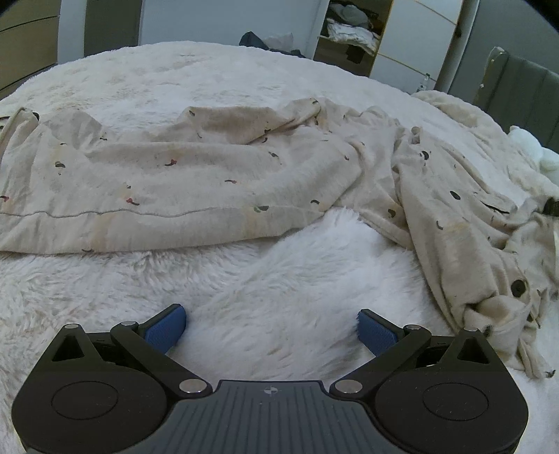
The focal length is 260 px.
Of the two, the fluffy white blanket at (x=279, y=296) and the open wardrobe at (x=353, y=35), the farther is the open wardrobe.
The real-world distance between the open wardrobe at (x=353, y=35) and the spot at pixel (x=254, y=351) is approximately 222.9 centimetres.
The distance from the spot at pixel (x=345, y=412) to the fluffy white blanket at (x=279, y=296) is 11.9 centimetres.
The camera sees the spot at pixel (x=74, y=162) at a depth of 17.7 centimetres.
